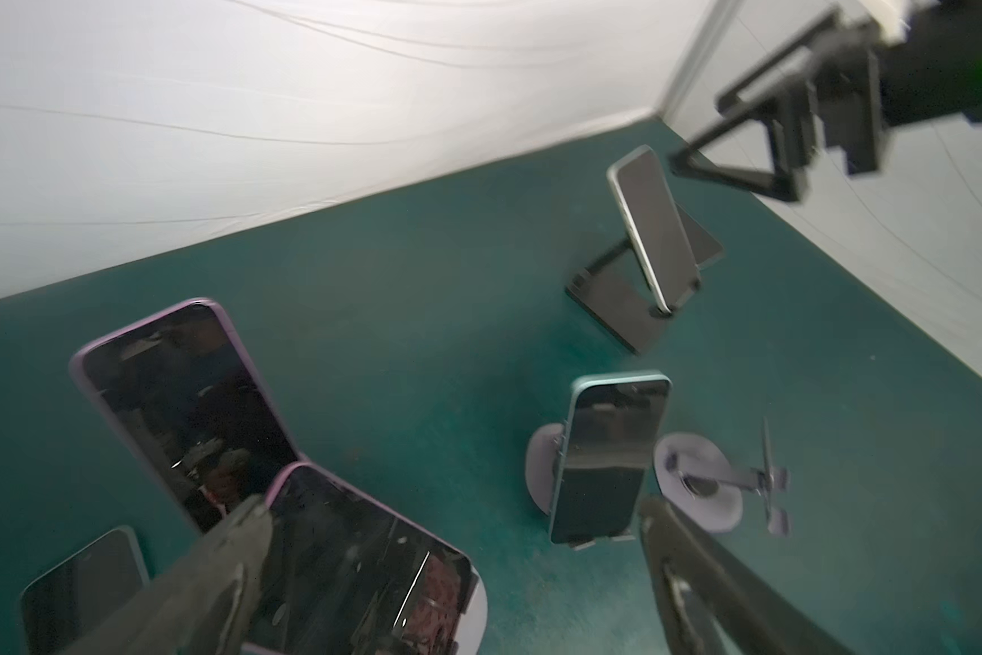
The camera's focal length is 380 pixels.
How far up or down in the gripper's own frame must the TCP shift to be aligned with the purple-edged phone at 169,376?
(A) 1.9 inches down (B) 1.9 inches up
A
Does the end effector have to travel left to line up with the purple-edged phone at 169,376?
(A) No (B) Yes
B
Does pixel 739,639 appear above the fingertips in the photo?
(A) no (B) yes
A
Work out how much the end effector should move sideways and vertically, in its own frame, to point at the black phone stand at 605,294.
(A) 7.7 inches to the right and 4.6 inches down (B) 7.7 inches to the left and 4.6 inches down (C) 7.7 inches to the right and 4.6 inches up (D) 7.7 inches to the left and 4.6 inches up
A
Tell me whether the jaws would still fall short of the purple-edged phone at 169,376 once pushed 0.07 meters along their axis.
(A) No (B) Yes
B
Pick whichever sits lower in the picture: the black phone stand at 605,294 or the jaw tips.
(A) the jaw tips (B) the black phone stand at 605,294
A
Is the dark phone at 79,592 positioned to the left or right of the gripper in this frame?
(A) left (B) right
A
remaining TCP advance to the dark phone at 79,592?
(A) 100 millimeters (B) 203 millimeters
A
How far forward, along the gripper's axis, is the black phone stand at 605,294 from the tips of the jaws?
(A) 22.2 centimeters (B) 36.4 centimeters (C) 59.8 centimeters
B
